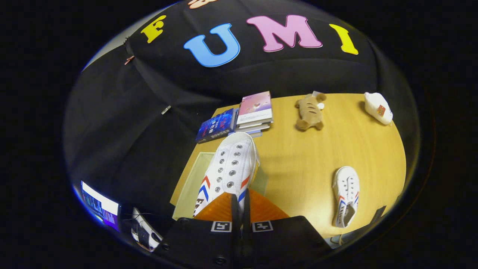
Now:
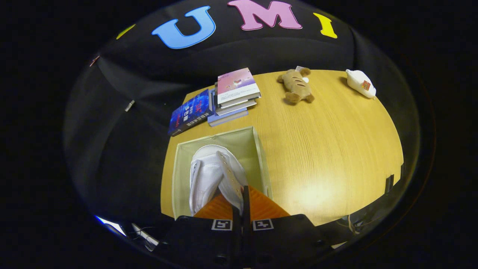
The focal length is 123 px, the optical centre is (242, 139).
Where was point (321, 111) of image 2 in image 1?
[328, 139]
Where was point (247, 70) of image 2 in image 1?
[267, 94]
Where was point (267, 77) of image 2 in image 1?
[286, 101]
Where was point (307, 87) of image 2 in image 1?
[318, 114]
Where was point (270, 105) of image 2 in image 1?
[281, 129]
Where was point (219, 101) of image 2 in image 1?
[238, 122]
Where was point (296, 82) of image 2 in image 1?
[308, 109]
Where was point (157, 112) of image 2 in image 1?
[189, 120]
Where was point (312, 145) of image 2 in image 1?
[308, 170]
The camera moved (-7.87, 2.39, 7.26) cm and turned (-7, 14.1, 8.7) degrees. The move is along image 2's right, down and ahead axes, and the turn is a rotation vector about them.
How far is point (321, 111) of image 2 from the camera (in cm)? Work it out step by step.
Same point in image 1: (328, 139)
Lens distortion: too large to triangulate
Estimated depth ≈ 38.2 cm
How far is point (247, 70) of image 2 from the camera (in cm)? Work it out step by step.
Same point in image 1: (267, 94)
Lens distortion: too large to triangulate
Estimated depth ≈ 49.1 cm
